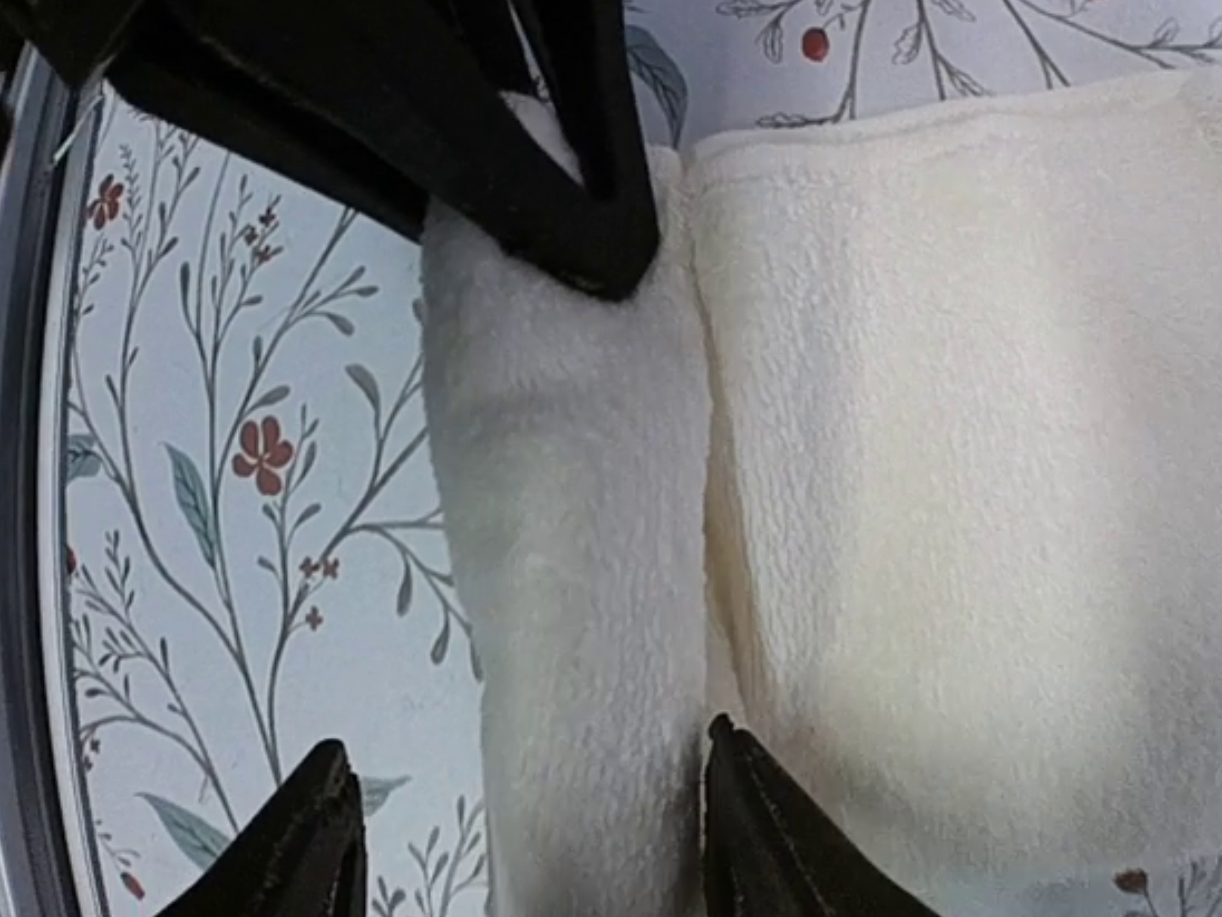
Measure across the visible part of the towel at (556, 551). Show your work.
Real size ≈ 3.6 cm
Opposite edges: (454, 563), (702, 535)
Size in the image = √((702 - 454)² + (563 - 535)²) = 250 px
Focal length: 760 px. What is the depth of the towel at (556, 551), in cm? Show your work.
Depth = focal length · real size / size in the image = 760 · 3.6 / 250 = 10.9 cm
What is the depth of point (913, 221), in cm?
12.3
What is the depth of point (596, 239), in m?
0.105
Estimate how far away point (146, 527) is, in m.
0.160
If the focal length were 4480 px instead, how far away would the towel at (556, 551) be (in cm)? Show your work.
Depth = focal length · real size / size in the image = 4480 · 3.6 / 250 = 64.5 cm
